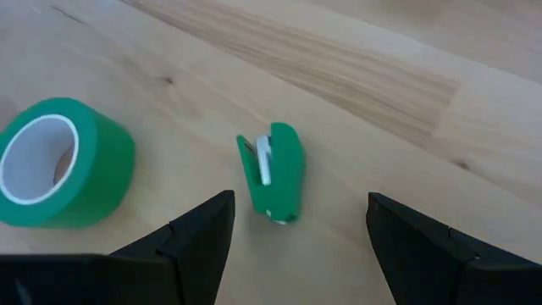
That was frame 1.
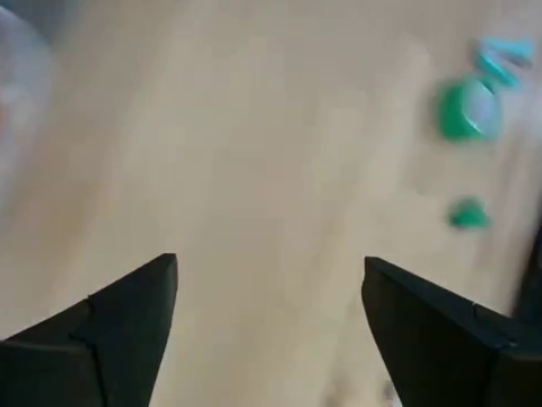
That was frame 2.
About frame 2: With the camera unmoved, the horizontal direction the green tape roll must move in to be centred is left.
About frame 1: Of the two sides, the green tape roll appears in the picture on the left.
